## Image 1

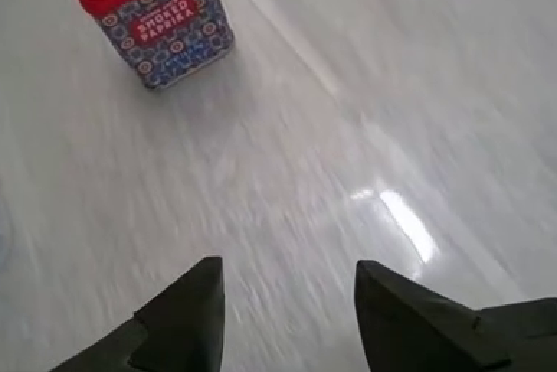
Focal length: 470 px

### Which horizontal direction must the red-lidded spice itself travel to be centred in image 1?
Right

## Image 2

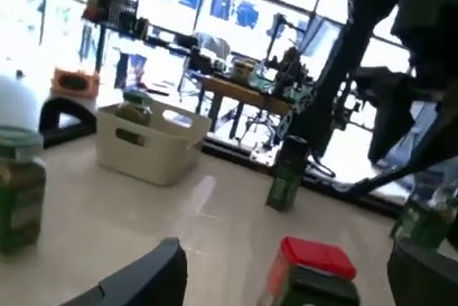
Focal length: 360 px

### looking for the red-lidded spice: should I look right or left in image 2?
Right

